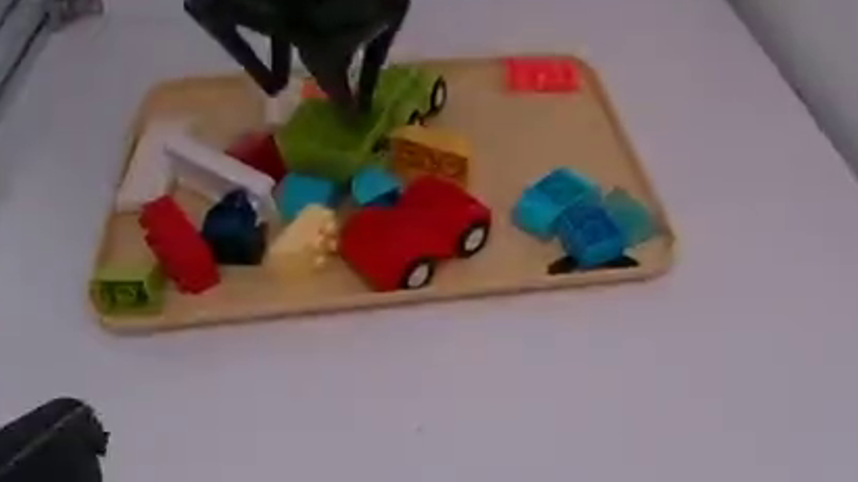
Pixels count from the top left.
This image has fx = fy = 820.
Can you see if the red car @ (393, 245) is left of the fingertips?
Yes
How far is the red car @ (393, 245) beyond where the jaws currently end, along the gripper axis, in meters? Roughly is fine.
I'd say 0.36 m.
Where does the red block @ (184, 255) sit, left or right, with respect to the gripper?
Pretty sure it's left.
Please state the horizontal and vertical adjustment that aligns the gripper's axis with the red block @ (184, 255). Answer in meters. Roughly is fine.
It's 0.19 m left and 0.21 m down.
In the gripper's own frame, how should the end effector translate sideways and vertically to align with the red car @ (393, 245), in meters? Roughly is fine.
Move 0.06 m left and 0.21 m down.
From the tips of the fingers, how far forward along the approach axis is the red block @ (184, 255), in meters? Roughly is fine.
Around 0.35 m forward.
